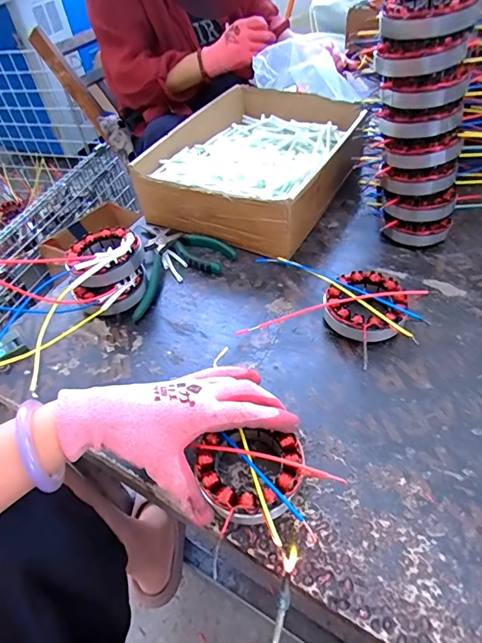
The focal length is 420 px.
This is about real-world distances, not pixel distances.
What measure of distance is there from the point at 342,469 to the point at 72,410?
8.79 inches

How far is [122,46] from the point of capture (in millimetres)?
895

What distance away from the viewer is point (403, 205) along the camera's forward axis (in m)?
0.519

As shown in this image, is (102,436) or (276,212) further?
(276,212)

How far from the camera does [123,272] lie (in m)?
0.470

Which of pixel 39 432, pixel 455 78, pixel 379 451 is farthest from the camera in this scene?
pixel 455 78

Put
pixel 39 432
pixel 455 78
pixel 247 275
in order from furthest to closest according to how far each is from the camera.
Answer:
pixel 247 275, pixel 455 78, pixel 39 432

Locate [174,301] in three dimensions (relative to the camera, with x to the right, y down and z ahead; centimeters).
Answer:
(-8.1, -2.5, 51.3)

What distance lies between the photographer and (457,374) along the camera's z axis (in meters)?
0.414

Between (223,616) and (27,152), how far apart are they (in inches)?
57.20

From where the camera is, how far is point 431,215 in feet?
1.684

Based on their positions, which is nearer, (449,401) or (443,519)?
(443,519)

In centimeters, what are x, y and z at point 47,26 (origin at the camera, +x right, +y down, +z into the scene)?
(-71.7, -109.5, 157.4)

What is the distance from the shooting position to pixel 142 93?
0.960m

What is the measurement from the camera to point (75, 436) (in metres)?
0.301

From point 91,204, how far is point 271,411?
3.757 ft

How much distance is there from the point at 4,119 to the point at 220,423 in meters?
1.467

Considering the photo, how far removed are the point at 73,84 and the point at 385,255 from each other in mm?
924

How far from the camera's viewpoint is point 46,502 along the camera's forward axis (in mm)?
345

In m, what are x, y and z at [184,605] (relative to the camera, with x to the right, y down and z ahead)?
(-0.104, 0.521, 0.778)

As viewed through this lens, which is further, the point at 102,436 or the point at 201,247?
the point at 201,247

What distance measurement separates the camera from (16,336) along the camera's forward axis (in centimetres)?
47.9

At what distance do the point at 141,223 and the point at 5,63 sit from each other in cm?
98.0
